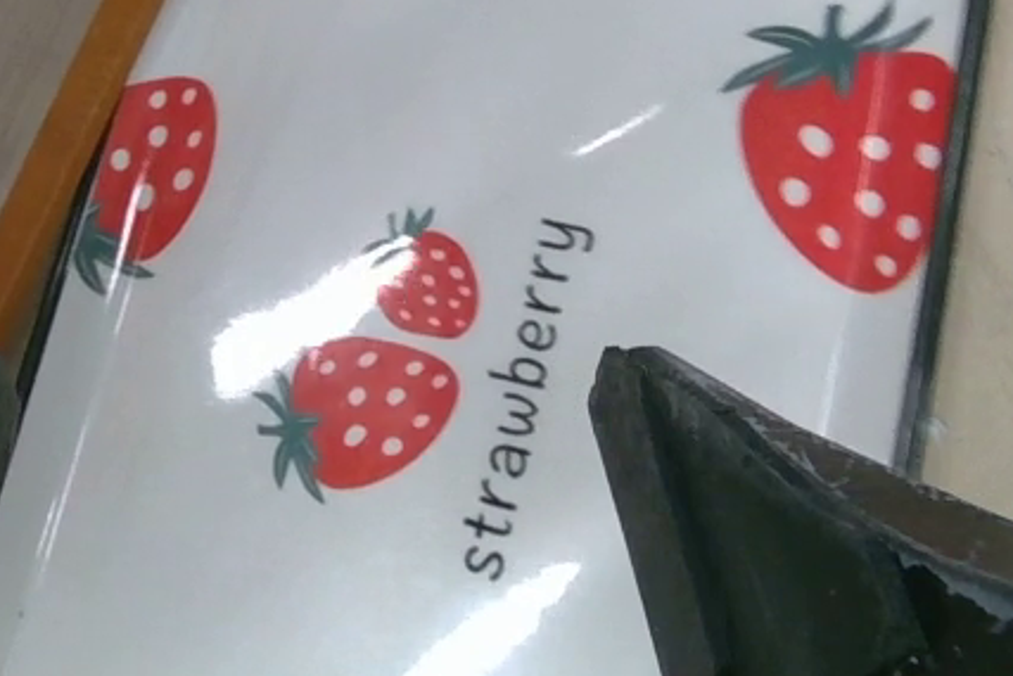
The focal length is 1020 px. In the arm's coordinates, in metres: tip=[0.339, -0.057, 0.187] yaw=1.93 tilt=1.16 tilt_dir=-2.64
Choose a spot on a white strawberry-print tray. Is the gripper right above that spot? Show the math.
White strawberry-print tray: pixel (670, 27)
Spot straight below the gripper: (513, 450)
Gap right in the image ≈ 0.056 m
Gap up in the image ≈ 0.126 m
Image right, in the arm's axes = (cos(yaw), sin(yaw)) = (cos(1.93), sin(1.93)) = (-0.352, 0.936)
Image up, in the arm's axes = (-sin(yaw), cos(yaw)) = (-0.936, -0.352)
Move = gap right * image right + gap up * image up = 0.056 * (-0.352, 0.936) + 0.126 * (-0.936, -0.352) = (-0.138, 0.008) m
New position = tip + move = (0.339, -0.057) + (-0.138, 0.008) = (0.201, -0.049) m
Distance to move = sqrt((-0.138)^2 + 0.008^2) = 0.138 m
Lined up (within 0.02 m)? 0.138 >= 0.02, so no
